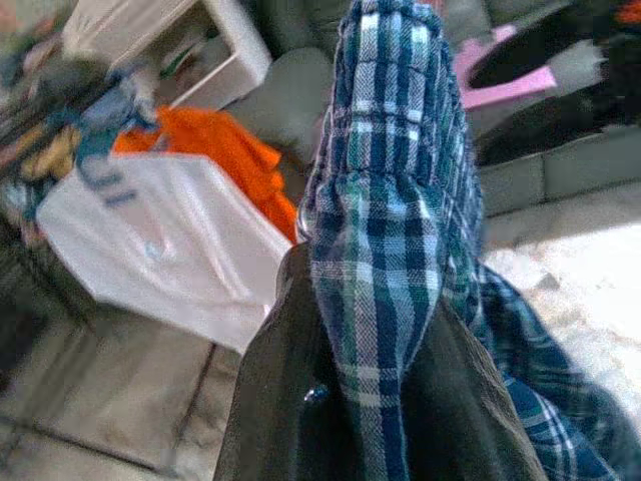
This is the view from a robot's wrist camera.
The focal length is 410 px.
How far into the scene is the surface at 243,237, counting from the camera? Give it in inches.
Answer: About 29.9 inches
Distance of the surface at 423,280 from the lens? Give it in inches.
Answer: About 2.4 inches
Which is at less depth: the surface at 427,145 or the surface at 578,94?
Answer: The surface at 427,145
